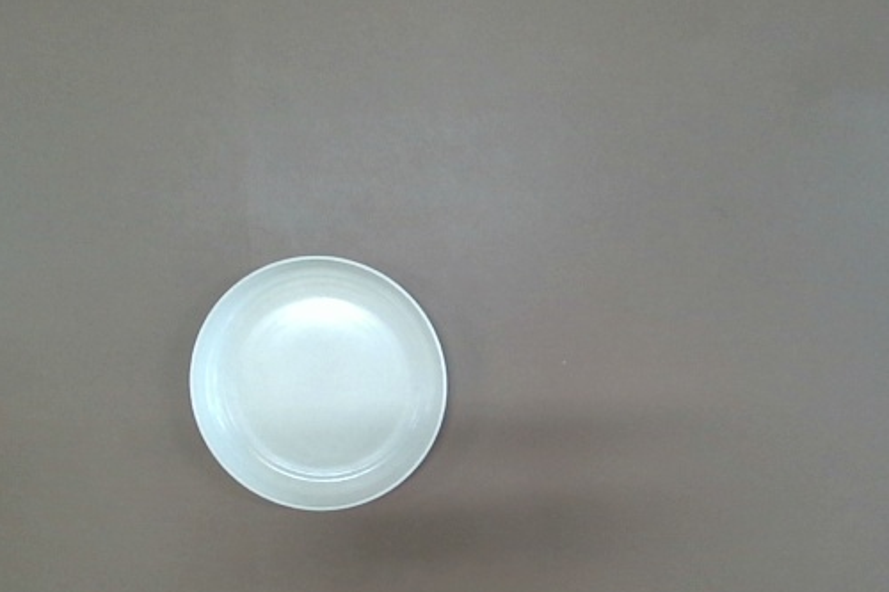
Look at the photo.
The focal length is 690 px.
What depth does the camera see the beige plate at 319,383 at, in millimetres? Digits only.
551
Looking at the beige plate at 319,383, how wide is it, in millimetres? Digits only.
200
